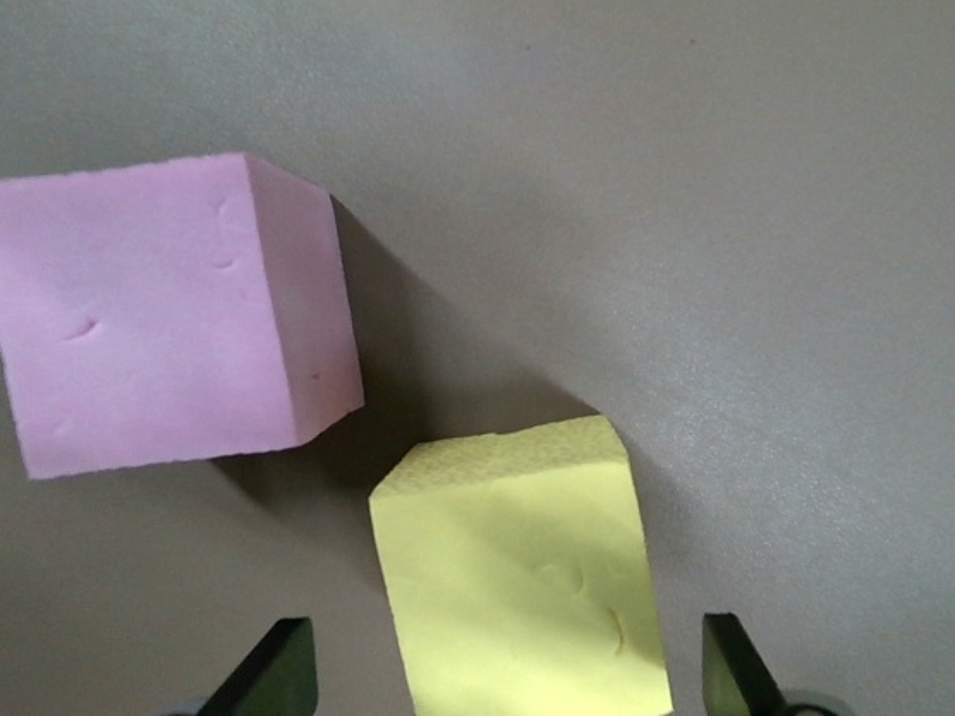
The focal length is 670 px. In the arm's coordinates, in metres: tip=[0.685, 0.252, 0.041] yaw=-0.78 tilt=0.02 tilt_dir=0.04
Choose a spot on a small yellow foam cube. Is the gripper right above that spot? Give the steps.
Small yellow foam cube: pixel (519, 581)
Where the gripper would land: (509, 624)
Gap right in the picture ~ 0.003 m
Gap up in the picture ~ 0.017 m
Picture right, in the arm's axes = (cos(yaw), sin(yaw)) = (cos(-0.78), sin(-0.78)) = (0.711, -0.703)
Picture up, in the arm's axes = (-sin(yaw), cos(yaw)) = (0.703, 0.711)
Move = gap right * picture right + gap up * picture up = 0.003 * (0.711, -0.703) + 0.017 * (0.703, 0.711) = (0.014, 0.010) m
New position = tip + move = (0.685, 0.252) + (0.014, 0.010) = (0.699, 0.262) m
Length of the move = sqrt(0.014**2 + 0.010**2) = 0.017 m
Lined up (within 0.02 m)? 0.017 < 0.02, so yes
